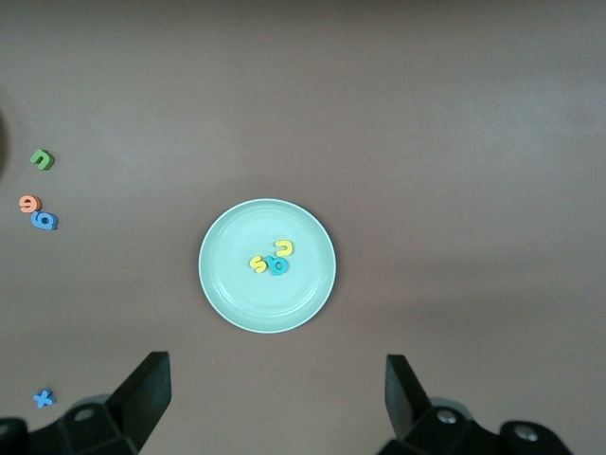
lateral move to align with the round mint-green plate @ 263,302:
5 centimetres to the left
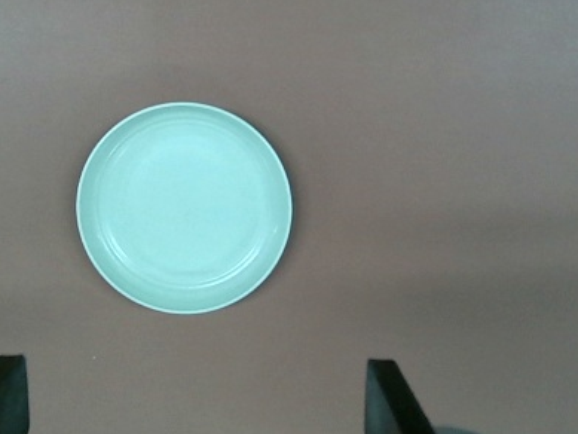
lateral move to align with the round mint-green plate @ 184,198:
4 centimetres to the left
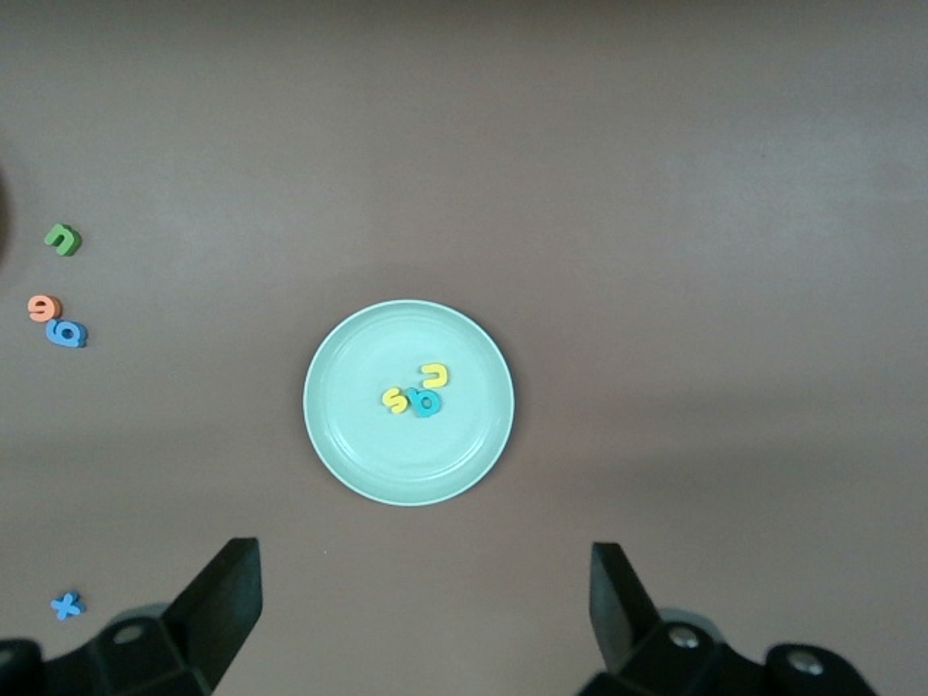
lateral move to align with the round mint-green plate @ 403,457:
5 centimetres to the left
